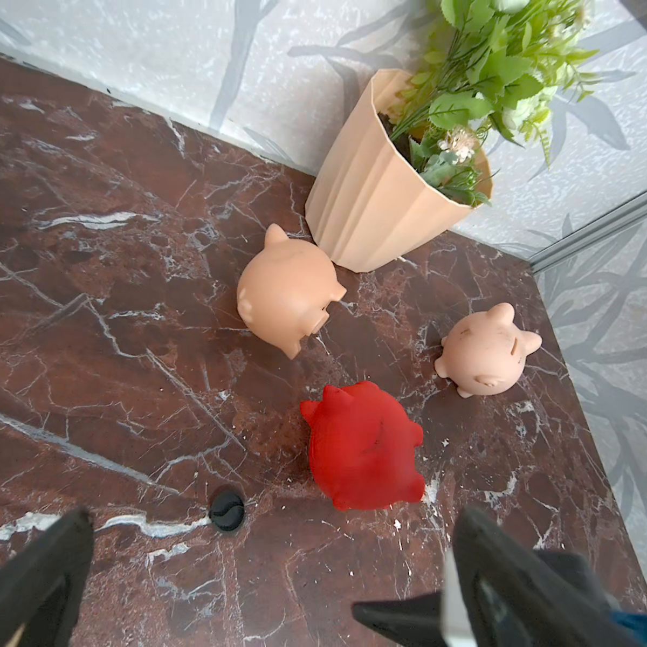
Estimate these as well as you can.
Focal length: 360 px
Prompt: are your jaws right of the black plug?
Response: yes

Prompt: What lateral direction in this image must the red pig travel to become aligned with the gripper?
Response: left

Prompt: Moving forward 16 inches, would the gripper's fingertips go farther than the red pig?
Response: yes

